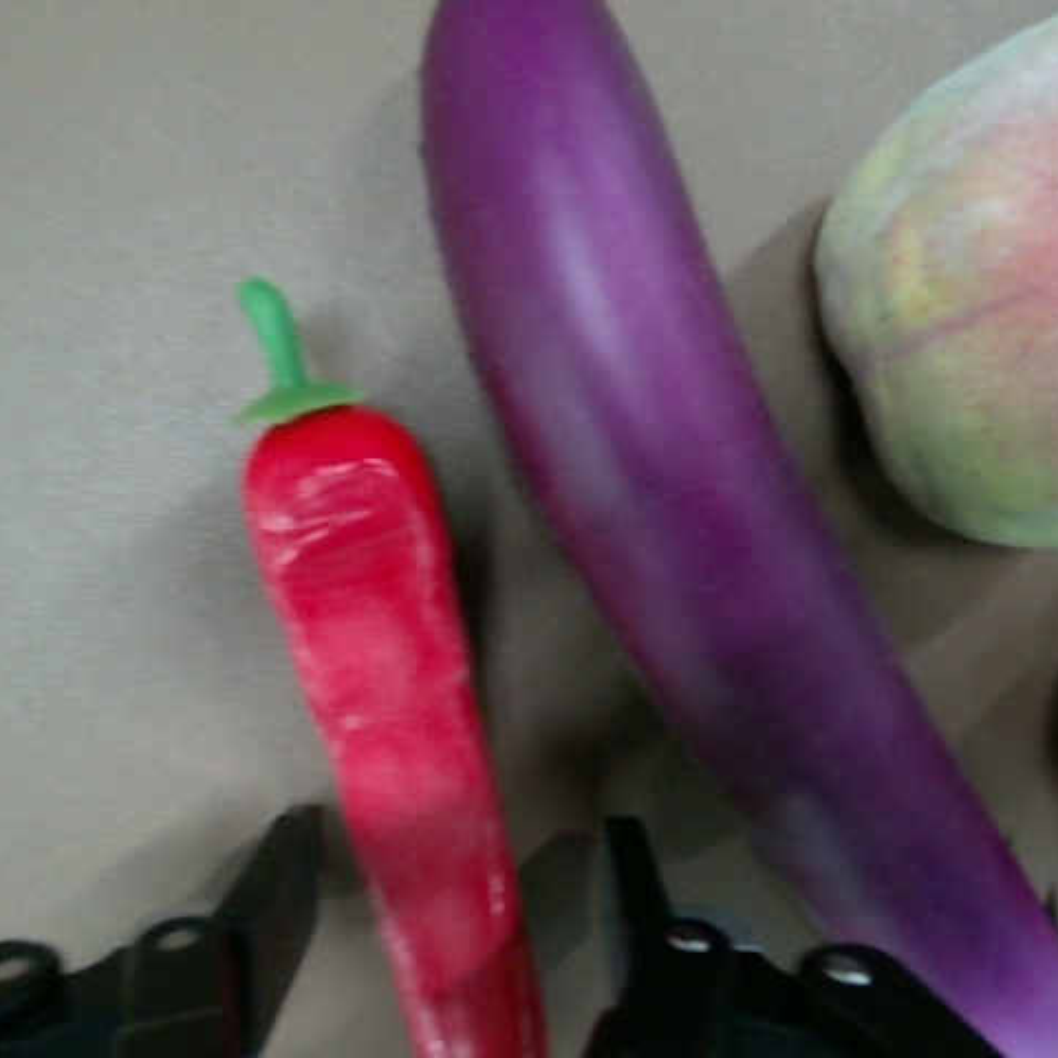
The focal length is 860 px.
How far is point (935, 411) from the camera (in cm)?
12.5
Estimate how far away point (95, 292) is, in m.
0.142
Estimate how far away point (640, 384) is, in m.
0.122
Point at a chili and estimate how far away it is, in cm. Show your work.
Position in the image: (382, 706)
Opposite edges: (304, 694), (470, 650)
Apparent span = √((470 − 304)² + (694 − 650)²) = 172 px
True span ≈ 2.7 cm
Distance = focal length × true span / apparent span = 860 × 2.7 / 172 = 13.5 cm
